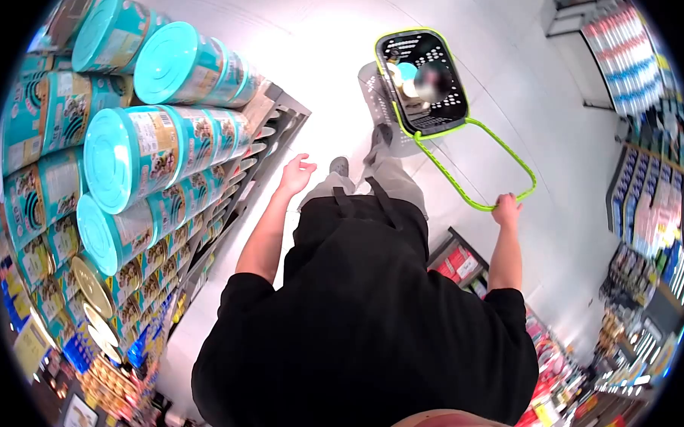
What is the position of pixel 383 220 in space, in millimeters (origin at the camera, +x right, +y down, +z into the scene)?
(95, 15, 526)

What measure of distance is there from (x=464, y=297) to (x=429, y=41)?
116.3 centimetres

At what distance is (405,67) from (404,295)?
1.246 m

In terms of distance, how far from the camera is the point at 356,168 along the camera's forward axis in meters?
1.436

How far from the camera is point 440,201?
5.137ft

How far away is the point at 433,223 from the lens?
1.648 metres

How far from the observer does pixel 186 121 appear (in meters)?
0.267

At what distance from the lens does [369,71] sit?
122.1 centimetres

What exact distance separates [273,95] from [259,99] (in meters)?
0.037

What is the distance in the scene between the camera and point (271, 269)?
45.8 centimetres

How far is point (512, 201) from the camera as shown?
59.9cm

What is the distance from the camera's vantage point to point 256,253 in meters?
0.434

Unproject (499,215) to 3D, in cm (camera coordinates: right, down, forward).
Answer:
(47.6, 0.5, 59.1)

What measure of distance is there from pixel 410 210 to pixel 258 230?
0.393 meters

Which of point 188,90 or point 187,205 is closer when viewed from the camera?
point 188,90

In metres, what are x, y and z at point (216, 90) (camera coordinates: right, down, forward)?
(-0.229, -0.222, 0.334)

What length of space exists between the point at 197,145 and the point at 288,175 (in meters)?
0.269

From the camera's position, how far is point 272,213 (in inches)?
19.23

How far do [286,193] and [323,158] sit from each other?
93.9 cm
